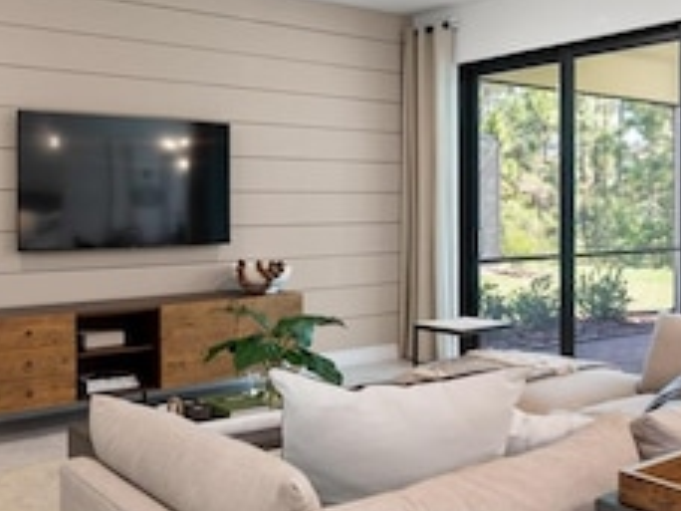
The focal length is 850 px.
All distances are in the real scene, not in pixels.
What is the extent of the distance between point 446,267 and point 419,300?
0.31m

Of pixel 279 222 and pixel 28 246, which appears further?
pixel 279 222

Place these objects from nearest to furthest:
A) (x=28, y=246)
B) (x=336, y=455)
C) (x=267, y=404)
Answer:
1. (x=336, y=455)
2. (x=267, y=404)
3. (x=28, y=246)

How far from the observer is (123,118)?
4900 millimetres

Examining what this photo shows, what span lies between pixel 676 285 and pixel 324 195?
2333 mm

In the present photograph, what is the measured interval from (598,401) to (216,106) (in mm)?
3022

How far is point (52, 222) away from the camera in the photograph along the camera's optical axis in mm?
4642

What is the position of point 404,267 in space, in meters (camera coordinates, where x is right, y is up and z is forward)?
(0.45, -0.08, 6.43)

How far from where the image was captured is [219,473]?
1.53 metres

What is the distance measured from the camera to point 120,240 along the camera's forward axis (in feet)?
16.2

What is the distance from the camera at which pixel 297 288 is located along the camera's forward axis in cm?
586

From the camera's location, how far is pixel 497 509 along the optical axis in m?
1.51

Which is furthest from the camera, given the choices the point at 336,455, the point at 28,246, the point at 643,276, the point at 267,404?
the point at 643,276

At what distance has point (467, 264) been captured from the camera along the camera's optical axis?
6365mm

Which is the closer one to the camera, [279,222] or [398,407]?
[398,407]

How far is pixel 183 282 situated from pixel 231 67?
144 cm

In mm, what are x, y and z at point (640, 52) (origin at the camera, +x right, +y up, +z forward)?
(1792, 1243, 5274)

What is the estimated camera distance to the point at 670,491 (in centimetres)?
148

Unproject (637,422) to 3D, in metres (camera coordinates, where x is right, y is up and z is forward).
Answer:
(0.62, -0.35, 1.89)

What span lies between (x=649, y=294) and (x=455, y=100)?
1.94 m

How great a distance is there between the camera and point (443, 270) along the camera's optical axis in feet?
20.5

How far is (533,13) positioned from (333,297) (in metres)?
2.35

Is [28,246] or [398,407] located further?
[28,246]
